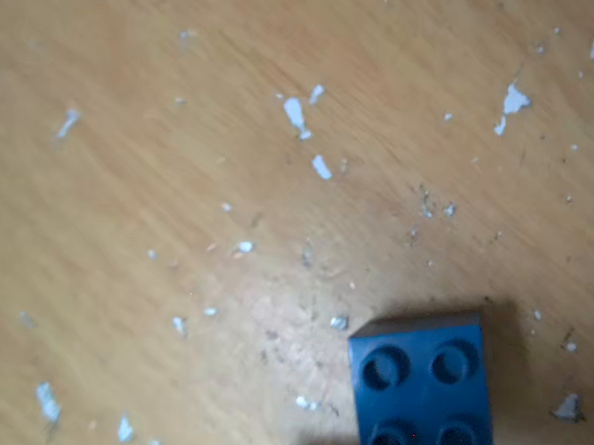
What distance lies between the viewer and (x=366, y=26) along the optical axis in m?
0.134

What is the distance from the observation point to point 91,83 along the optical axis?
16.5cm

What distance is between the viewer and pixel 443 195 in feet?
0.411

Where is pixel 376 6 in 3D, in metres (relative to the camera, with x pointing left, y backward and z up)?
(-0.022, -0.133, 0.054)

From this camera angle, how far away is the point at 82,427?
166 millimetres

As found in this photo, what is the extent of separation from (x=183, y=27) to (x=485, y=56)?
85 mm

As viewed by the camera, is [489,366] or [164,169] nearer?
[489,366]

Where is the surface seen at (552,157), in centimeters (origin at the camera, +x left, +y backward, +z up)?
(-6.5, -11.5, 1.6)

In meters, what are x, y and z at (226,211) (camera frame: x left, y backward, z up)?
(0.017, -0.149, 0.003)

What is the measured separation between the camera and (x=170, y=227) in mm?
155

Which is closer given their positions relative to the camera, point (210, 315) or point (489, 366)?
point (489, 366)

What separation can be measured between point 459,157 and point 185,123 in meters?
0.078

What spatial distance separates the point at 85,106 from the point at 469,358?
129mm

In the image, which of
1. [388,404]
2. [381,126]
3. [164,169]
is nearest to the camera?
[388,404]

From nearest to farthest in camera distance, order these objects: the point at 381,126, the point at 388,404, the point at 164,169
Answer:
1. the point at 388,404
2. the point at 381,126
3. the point at 164,169

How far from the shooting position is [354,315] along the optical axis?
0.440ft

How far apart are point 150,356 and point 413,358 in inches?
3.29

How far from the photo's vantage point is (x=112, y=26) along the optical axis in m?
0.163

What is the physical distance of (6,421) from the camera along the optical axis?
6.90 inches

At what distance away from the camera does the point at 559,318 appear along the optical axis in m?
0.113

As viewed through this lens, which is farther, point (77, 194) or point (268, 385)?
point (77, 194)

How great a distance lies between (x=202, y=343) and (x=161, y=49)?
0.079 meters
